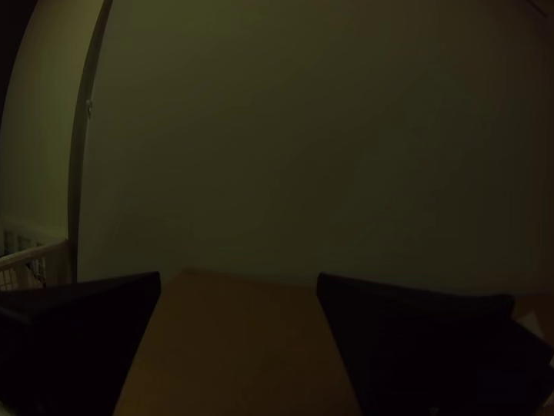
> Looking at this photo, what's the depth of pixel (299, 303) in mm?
464 mm
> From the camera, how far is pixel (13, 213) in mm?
608 mm
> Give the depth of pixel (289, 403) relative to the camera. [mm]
220 mm
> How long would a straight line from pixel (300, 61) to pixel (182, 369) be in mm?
608 mm
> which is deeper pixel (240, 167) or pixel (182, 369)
pixel (240, 167)
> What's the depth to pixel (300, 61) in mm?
533 mm
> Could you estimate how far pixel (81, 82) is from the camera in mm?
549 mm
